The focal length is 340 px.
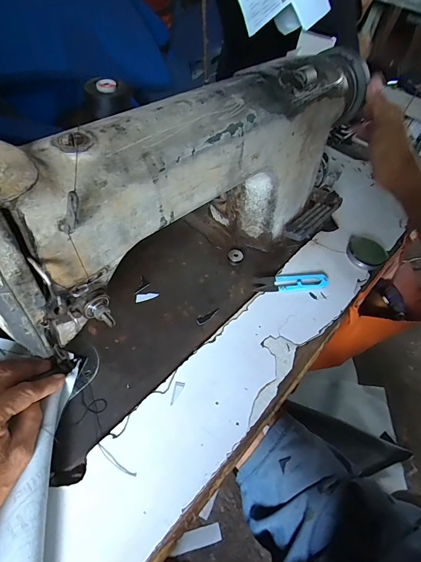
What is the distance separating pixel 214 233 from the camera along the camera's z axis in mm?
500

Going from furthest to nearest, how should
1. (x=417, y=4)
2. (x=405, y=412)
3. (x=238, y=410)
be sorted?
(x=417, y=4) > (x=405, y=412) > (x=238, y=410)

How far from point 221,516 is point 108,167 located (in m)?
1.005

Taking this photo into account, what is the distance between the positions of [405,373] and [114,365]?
3.864ft

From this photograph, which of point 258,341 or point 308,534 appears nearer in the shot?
point 258,341

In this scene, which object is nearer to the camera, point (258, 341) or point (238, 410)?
point (238, 410)

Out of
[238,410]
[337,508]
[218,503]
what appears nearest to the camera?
[238,410]

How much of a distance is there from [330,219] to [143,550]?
1.547 feet

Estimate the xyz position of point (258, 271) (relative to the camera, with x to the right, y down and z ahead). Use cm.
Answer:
(6.6, -1.3, 46.3)

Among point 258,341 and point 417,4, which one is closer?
point 258,341

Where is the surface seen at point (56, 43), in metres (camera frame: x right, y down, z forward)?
(-0.696, -1.075, 1.519)

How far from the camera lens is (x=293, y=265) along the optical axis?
477 mm

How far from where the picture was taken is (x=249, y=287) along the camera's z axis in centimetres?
44.4

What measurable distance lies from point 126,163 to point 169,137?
4.3cm

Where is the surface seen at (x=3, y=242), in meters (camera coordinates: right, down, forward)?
(-0.108, -0.020, 0.175)

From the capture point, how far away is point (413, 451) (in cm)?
105.2

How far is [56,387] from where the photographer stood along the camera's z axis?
325mm

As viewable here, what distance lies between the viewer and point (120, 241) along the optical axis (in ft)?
0.805

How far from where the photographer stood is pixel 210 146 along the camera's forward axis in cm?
25.8

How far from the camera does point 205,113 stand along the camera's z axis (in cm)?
26.2

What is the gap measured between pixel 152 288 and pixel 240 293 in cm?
11.4

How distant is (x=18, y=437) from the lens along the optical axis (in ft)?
0.923

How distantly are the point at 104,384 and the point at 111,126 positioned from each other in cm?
25.1
